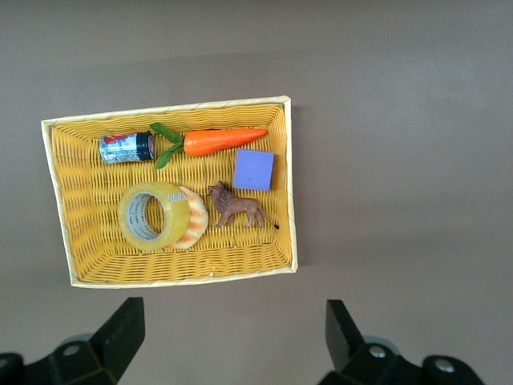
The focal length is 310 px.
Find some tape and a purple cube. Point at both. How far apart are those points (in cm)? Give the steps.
Tape: at (139, 234), depth: about 52.1 cm
Purple cube: at (253, 164), depth: about 49.9 cm
Gap in the image plane: about 22.4 cm
Depth gap = 52.1 - 49.9 = 2.2 cm
Total distance = sqrt(gap in the image plane^2 + depth gap^2) = sqrt(22.4^2 + 2.2^2) = 22.5 cm
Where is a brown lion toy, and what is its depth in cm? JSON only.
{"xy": [228, 204], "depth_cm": 53.8}
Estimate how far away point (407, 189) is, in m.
0.575
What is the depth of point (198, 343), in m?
0.609
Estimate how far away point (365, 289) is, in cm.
59.9
